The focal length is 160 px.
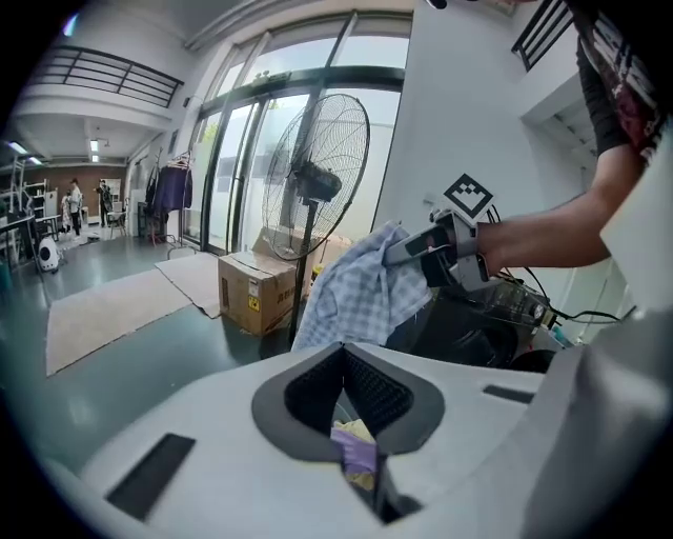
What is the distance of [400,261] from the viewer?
0.729ft

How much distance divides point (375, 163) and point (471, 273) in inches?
60.52

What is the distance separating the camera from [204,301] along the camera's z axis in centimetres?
112.4

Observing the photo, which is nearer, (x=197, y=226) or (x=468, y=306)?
(x=468, y=306)

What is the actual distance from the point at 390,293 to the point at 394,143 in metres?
1.302

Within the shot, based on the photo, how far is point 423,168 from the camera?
3.306 ft

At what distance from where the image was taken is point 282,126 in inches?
58.26

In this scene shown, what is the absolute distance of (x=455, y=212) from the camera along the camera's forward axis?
17.3 centimetres

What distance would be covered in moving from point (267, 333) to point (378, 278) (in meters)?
1.091

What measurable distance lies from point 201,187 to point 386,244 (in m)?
3.094

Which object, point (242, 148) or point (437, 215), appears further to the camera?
point (242, 148)

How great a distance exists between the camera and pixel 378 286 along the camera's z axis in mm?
231

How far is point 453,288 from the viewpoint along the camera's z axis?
471 mm

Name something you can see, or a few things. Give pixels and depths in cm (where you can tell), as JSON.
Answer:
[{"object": "purple cloth", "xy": [358, 459]}, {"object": "checked cloth", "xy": [358, 295]}, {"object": "standing fan", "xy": [314, 178], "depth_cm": 66.1}, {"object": "cardboard box", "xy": [252, 295], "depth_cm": 91.2}]

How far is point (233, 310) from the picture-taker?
1.024 metres

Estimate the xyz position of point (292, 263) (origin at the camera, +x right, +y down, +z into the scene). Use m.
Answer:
(-0.345, -0.016, 1.209)

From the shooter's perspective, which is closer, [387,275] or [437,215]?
[437,215]

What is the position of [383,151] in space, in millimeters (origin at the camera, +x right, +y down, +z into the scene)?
(442, -1103, 1304)
